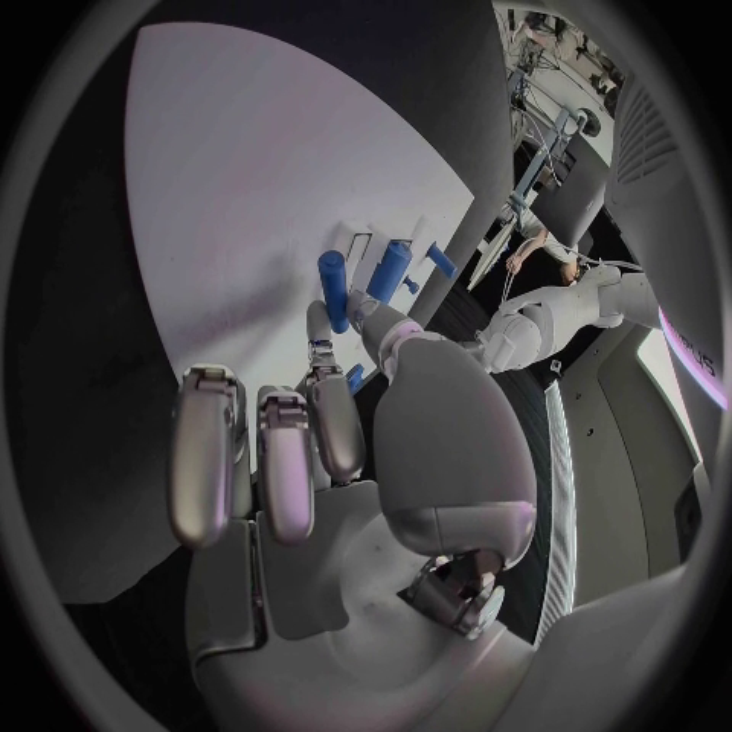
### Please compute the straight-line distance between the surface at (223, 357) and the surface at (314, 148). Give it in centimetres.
10.9 centimetres or so.

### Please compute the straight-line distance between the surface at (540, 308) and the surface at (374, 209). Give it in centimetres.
38.5 centimetres or so.

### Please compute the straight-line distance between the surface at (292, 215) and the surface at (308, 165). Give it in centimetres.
2.2 centimetres or so.

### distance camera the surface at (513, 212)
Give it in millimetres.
Approximately 1084 millimetres.

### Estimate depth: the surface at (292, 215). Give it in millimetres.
92 millimetres, roughly.

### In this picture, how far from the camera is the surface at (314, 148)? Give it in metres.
Estimated at 0.075 metres.

